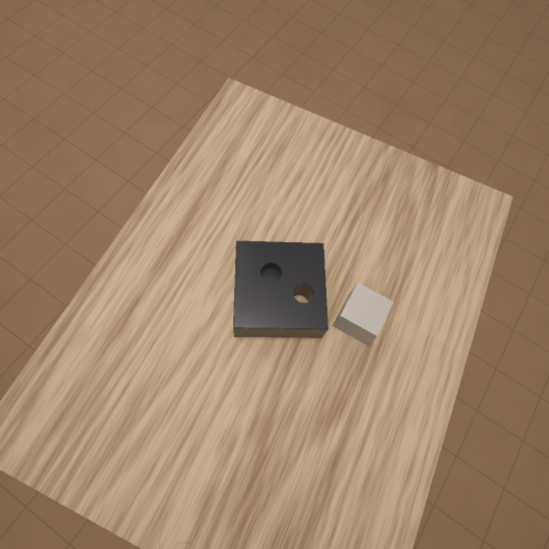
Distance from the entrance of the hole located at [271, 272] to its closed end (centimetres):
1.1
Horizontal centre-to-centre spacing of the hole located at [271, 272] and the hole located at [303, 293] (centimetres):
2.8
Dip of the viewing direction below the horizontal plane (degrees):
68
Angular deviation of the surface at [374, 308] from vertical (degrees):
90
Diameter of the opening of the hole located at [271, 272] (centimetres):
1.6
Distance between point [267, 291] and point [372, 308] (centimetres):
7.5
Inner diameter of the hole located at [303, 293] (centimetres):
1.4
